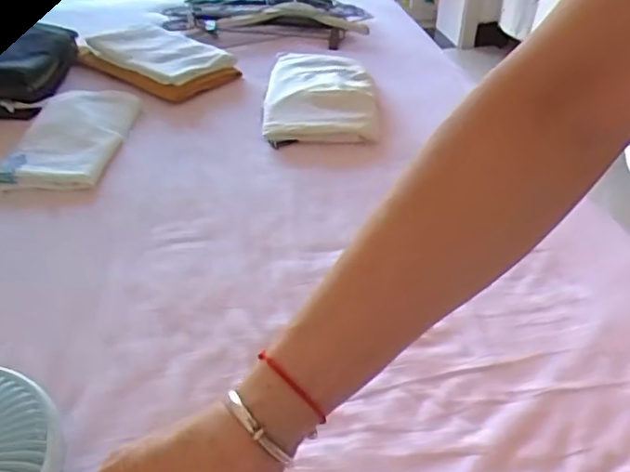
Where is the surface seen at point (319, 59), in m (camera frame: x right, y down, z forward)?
(0.007, -0.311, 1.074)

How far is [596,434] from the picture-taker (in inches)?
20.34

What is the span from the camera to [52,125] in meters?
0.893

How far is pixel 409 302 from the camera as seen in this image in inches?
12.02

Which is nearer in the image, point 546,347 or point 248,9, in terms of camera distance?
point 546,347

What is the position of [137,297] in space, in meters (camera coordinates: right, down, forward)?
(-0.190, 0.066, 0.648)

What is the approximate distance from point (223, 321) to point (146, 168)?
12.11 inches

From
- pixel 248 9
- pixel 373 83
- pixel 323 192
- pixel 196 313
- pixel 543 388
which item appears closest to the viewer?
pixel 543 388

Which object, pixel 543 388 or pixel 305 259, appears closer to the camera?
pixel 543 388

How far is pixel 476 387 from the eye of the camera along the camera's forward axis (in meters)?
0.553

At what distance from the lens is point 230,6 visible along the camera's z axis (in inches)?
47.70

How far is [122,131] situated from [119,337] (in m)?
0.401

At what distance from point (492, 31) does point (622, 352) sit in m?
1.898

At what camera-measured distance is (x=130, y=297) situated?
25.46 inches

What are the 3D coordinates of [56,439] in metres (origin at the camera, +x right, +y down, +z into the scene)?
(-0.192, 0.150, 0.451)

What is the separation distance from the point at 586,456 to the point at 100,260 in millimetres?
515

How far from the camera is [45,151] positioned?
83.4cm

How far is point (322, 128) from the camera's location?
0.882 metres

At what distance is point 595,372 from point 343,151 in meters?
0.476

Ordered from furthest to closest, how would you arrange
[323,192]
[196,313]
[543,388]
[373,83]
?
[373,83] > [323,192] > [196,313] > [543,388]

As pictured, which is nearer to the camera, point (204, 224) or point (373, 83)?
point (204, 224)

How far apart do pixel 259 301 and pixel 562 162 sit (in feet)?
1.307

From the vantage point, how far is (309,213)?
753mm
